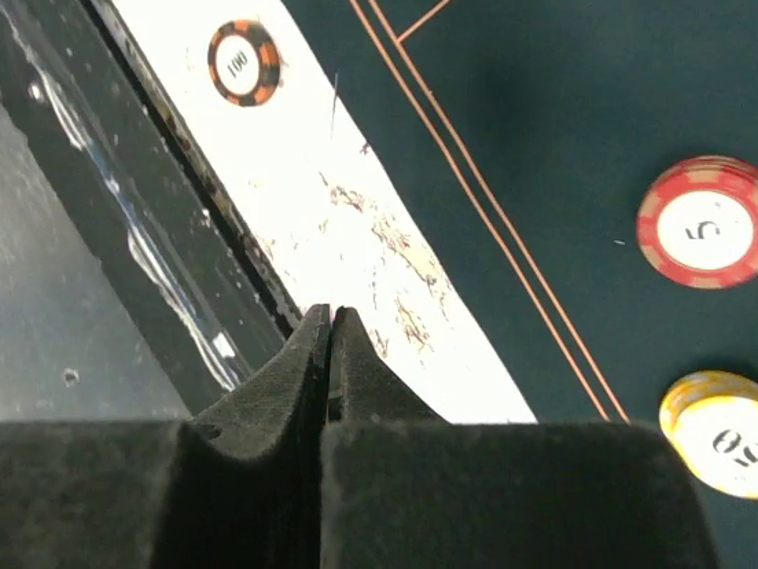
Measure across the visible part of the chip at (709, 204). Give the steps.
Real size ≈ 4.3 cm
Opposite edges: (709, 155), (709, 287)
Size in pixels = 287 - 155 = 132 px
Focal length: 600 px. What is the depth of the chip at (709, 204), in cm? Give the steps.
Depth = focal length × real size / size in pixels = 600 × 4.3 / 132 = 19.5 cm
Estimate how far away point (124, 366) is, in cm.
44.7
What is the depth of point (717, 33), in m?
0.184
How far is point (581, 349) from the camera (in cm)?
24.4
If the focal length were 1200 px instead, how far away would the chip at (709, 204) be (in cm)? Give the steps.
Depth = focal length × real size / size in pixels = 1200 × 4.3 / 132 = 39.1 cm
